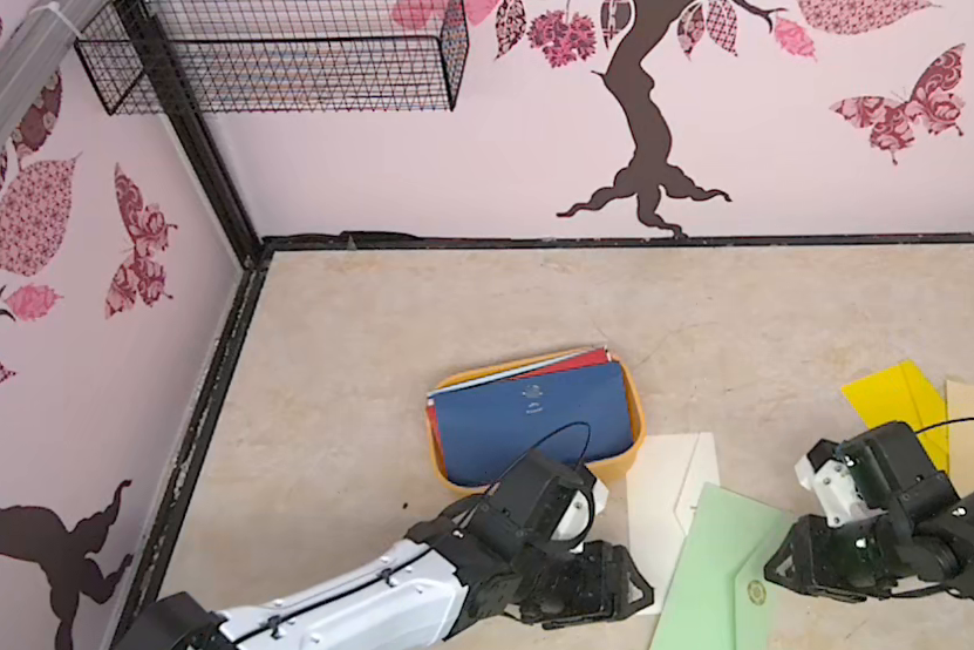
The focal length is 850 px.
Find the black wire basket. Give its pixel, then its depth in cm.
(145, 53), 100.0 cm
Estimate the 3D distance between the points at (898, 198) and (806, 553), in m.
0.654
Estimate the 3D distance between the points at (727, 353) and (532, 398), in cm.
28.0
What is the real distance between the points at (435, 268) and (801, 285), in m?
0.519
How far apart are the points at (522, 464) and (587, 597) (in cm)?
15.2
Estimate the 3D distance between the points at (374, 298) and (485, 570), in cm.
64.0
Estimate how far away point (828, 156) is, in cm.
118.0
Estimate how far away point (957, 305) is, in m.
1.182
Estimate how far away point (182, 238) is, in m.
1.088
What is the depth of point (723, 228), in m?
1.263
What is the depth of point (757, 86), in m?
1.105
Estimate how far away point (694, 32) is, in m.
1.050
